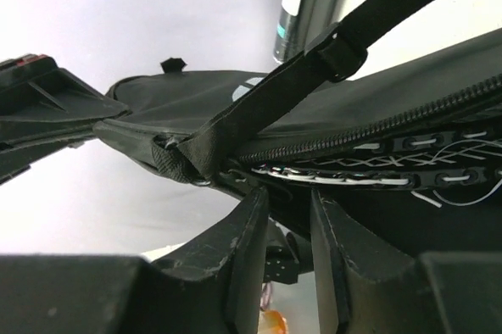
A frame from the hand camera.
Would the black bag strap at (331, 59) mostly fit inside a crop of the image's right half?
yes

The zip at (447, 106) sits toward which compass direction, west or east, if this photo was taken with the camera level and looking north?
east

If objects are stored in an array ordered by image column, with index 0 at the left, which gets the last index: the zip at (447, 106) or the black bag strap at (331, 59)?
the zip

